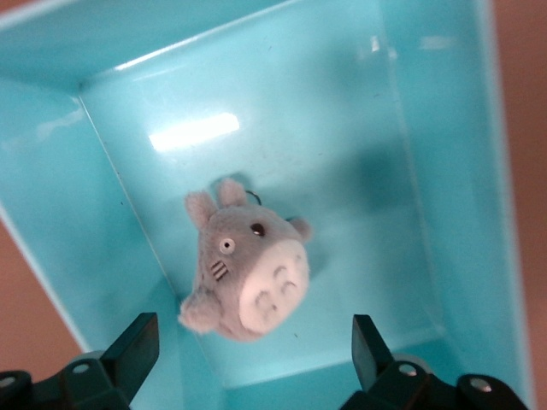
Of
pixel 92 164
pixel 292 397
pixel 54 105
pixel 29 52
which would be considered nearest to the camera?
pixel 29 52

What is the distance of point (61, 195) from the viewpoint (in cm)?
20.0

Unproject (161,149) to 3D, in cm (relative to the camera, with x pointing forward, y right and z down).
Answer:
(25.0, -8.6, -4.5)

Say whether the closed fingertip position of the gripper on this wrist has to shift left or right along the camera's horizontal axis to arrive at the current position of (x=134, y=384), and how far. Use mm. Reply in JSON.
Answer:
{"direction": "left", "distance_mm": 45}

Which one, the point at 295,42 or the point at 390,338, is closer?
the point at 295,42

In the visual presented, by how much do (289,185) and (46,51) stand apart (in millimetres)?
170

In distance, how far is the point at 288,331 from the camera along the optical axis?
0.300m

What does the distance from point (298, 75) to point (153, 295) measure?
199 mm

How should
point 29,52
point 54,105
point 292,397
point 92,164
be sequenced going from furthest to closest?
point 292,397 → point 92,164 → point 54,105 → point 29,52

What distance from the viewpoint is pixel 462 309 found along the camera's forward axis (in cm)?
24.3

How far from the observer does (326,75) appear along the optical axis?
0.232m

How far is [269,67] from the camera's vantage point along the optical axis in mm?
231

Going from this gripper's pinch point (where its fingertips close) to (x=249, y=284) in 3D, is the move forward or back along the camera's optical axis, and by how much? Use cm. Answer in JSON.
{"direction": "forward", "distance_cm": 3.7}

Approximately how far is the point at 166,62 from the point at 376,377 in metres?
0.229

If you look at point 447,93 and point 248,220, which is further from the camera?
point 248,220

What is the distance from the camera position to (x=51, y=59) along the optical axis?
0.190 meters

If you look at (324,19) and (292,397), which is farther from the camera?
(292,397)

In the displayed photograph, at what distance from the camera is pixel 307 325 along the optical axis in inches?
11.69

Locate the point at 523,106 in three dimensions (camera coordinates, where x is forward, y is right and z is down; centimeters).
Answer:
(23.7, 17.8, -7.4)

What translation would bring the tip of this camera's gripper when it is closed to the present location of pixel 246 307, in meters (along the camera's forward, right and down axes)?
(0.039, -0.008, -0.002)

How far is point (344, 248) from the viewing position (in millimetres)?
272

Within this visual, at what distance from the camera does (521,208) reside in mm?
261

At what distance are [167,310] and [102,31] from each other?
0.205 meters

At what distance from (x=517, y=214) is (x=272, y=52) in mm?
229

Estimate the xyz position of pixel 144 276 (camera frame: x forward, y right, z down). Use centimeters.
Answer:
(25.6, -10.3, 5.3)

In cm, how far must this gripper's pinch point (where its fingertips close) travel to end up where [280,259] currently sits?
5.7

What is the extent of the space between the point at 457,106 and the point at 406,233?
4.79 inches
